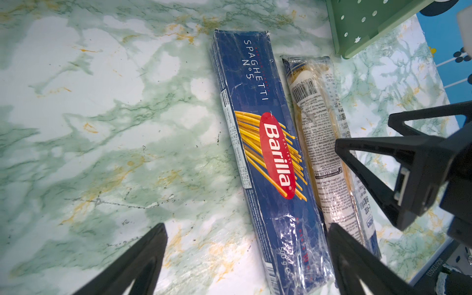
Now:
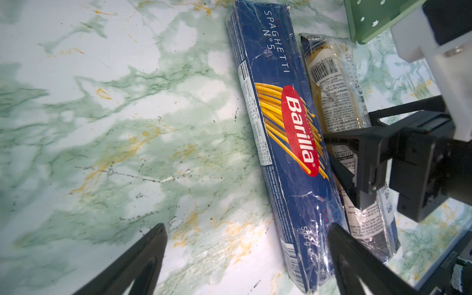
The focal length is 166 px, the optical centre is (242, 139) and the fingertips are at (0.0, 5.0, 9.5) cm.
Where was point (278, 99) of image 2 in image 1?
[256, 126]
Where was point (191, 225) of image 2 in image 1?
[175, 247]
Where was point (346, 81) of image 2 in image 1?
[326, 101]
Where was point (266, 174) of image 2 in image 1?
[247, 197]
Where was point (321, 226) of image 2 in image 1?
[297, 246]
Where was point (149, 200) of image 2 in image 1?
[134, 226]
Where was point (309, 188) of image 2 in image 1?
[285, 210]
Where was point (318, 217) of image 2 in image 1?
[294, 238]
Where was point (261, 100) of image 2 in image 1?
[240, 128]
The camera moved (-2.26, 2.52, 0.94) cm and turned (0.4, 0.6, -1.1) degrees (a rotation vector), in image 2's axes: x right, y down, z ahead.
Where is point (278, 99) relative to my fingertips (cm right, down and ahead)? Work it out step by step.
In image 1: (256, 126)
Lens distortion: small
Corrected for the turn = (256, 126) rotated by (-0.4, -0.6, 1.1) degrees = (254, 127)
Parallax in y = 127 − 99 = 28 px
Pixels from centre = 127 − 139 = -12 px
Depth = (focal length × move down − pixels from centre × move ahead) / parallax = (166 × 2.52 − (-12) × 0.94) / 28 = (418.32 − (-11.28)) / 28 = 429.6 / 28 = 15.3 cm
Right of the camera ≈ 3.2 cm
Down from the camera ≈ -3.4 cm
Offset = (right, down, depth) − fingertips = (3.2, -3.4, 15.3) − (0.0, 5.0, 9.5) = (3.2, -8.4, 5.8) cm
Would the fingertips close on that exact spot? no
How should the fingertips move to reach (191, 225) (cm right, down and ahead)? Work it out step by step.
In image 1: (175, 247)
Lens distortion: small, but non-square pixels can throw off triangulation
Depth ≈ 15.1 cm
Right of the camera ≈ -4.7 cm
Down from the camera ≈ 7.4 cm
Offset = (right, down, depth) − fingertips = (-4.7, 7.4, 15.1) − (0.0, 5.0, 9.5) = (-4.7, 2.4, 5.6) cm
Would the fingertips close on that exact spot? no
